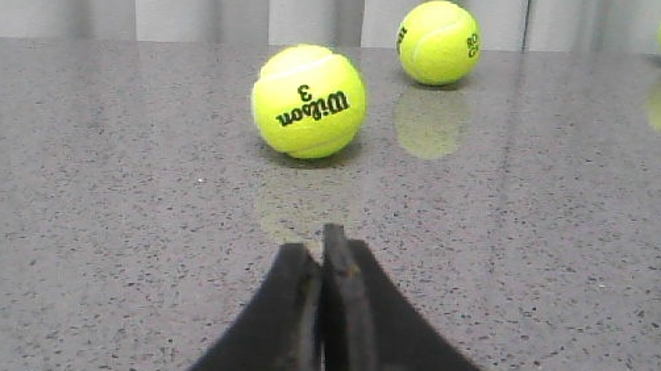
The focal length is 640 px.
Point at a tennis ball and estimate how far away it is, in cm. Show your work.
Position in the image: (308, 103)
Edges: (250, 101), (366, 101)
Size in pixels = 366 - 250 = 116 px
Real size ≈ 7.0 cm
Depth = focal length · real size / size in pixels = 640 · 7.0 / 116 = 38.6 cm
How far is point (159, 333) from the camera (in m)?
0.252
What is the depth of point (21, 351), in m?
0.242
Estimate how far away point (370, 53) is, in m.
0.656
